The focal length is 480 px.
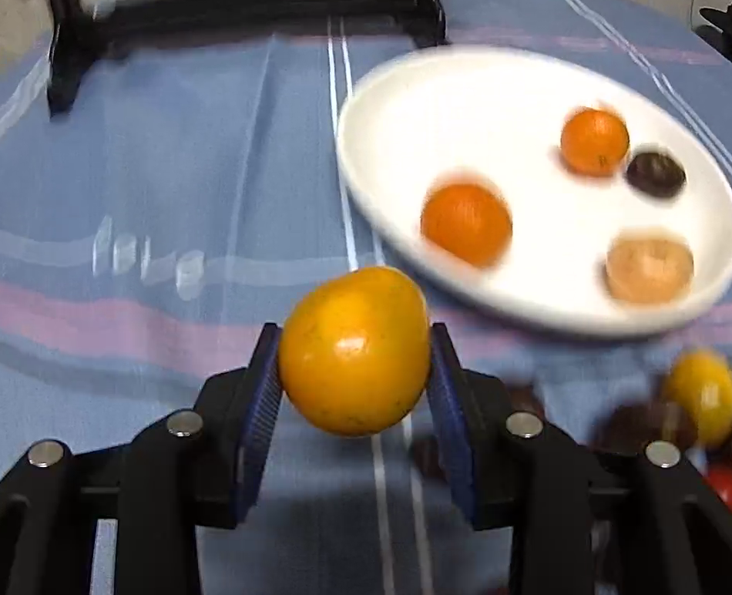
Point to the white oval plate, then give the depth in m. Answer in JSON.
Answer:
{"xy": [405, 96], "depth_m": 0.297}

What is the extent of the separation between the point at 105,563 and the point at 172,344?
3.97 inches

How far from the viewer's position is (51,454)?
6.7 centimetres

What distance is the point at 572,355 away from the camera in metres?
0.203

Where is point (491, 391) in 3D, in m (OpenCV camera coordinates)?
(0.026, 0.020, 0.096)

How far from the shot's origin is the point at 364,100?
10.72 inches

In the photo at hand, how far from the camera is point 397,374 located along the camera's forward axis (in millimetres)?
101

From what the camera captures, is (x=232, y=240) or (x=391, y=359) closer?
(x=391, y=359)

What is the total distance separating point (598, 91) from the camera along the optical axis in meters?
0.310

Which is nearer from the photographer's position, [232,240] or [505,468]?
[505,468]

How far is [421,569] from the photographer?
150mm

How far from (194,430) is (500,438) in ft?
0.179

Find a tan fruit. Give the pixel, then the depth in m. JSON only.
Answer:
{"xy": [651, 269], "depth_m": 0.188}

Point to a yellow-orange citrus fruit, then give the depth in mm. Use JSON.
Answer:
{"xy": [355, 352], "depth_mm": 99}

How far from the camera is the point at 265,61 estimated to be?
0.350 metres

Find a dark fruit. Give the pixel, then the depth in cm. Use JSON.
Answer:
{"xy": [654, 173], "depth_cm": 25.2}

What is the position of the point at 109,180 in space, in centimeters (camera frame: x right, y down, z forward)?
(-16.1, -6.7, 25.8)

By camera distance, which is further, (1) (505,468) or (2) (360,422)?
(2) (360,422)

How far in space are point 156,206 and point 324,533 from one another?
0.634ft

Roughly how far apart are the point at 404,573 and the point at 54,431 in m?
0.148

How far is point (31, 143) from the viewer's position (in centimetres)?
27.9
